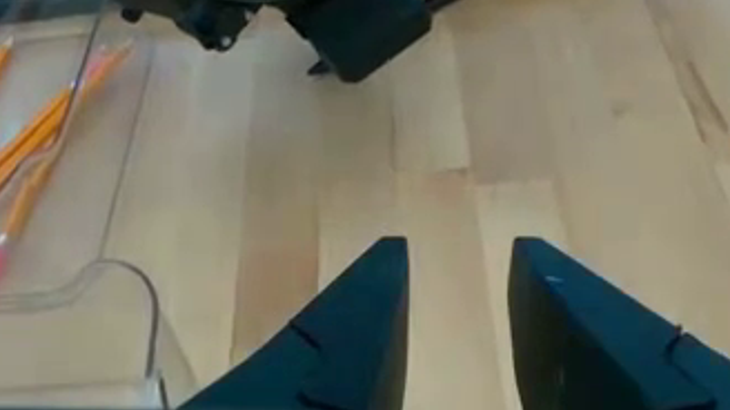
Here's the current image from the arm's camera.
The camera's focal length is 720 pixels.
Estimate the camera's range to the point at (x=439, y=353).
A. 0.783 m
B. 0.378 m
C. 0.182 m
B
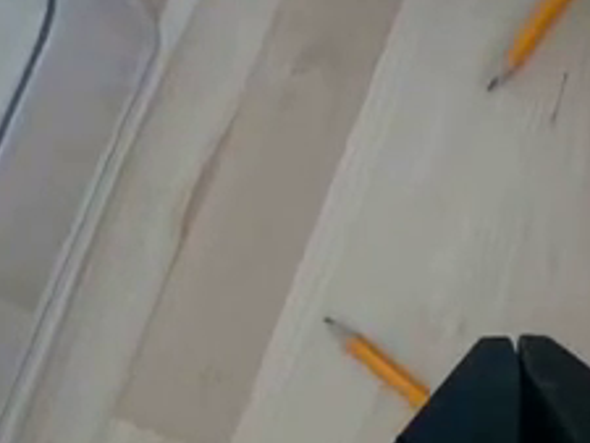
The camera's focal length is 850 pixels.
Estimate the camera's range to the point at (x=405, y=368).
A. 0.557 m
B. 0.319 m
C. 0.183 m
B
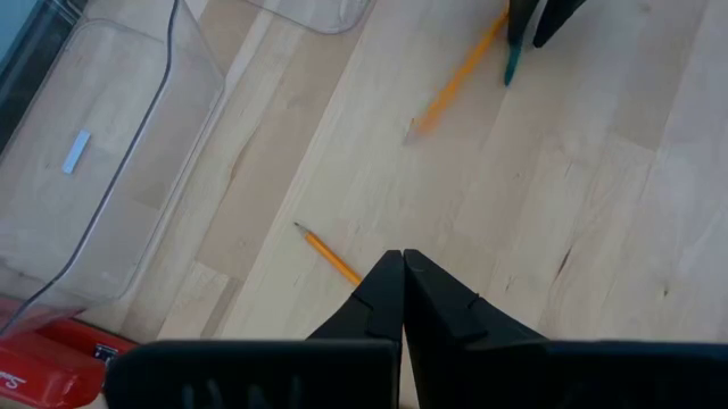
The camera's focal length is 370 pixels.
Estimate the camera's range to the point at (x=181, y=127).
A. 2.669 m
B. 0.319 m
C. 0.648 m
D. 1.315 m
B
